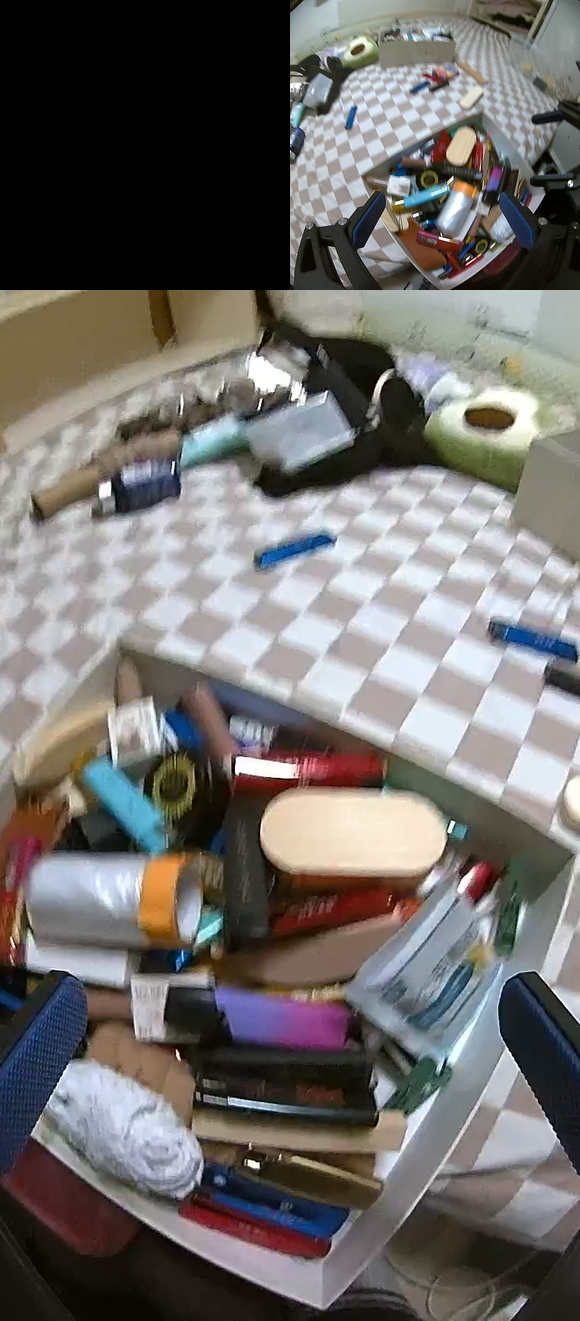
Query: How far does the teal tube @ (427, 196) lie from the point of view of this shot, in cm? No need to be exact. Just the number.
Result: 22
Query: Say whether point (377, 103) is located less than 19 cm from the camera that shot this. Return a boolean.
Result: false
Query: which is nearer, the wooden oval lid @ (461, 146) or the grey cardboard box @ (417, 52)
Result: wooden oval lid
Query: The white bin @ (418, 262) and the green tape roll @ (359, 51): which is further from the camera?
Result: green tape roll
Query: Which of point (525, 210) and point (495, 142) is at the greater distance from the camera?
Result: point (495, 142)
